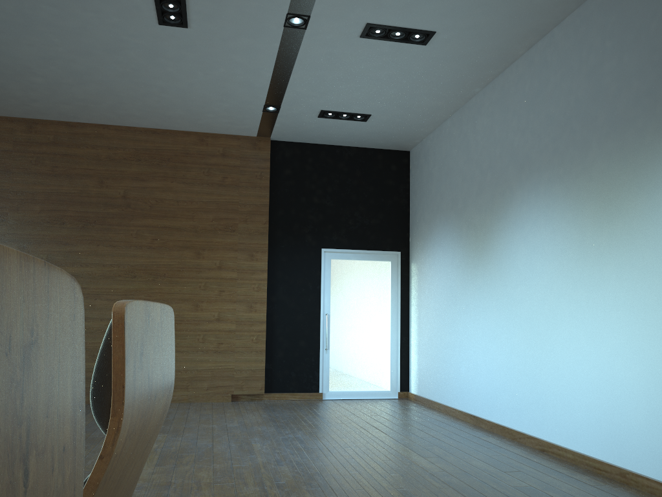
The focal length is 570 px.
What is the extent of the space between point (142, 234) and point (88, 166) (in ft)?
3.75

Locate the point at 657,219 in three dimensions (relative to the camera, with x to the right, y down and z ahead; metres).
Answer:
(2.18, -0.37, 3.81)

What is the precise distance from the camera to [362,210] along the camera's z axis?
27.9 feet

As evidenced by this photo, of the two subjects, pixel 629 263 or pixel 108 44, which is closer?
pixel 629 263

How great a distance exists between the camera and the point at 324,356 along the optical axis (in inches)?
323

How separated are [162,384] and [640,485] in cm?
384

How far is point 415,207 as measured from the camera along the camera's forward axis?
27.6 ft

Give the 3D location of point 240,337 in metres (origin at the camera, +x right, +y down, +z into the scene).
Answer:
(-1.24, 0.86, 7.88)

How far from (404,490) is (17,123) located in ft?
22.4

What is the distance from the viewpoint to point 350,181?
8485 mm

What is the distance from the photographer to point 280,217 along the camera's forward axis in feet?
27.0

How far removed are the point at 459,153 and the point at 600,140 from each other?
262cm

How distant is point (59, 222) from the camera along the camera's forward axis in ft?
24.7

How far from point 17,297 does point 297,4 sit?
501 cm

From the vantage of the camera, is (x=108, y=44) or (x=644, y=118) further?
(x=108, y=44)

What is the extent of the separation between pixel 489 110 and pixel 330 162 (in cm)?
281

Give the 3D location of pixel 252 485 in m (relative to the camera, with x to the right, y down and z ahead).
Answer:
(-0.52, 1.40, 3.82)

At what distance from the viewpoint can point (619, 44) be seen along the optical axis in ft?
13.9

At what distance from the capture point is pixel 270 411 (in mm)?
7028

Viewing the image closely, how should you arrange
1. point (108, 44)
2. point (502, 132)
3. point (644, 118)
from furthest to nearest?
point (502, 132)
point (108, 44)
point (644, 118)

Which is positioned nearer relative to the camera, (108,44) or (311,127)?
(108,44)

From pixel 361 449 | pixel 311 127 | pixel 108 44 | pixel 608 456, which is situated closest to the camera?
pixel 608 456

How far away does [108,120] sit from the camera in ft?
24.8
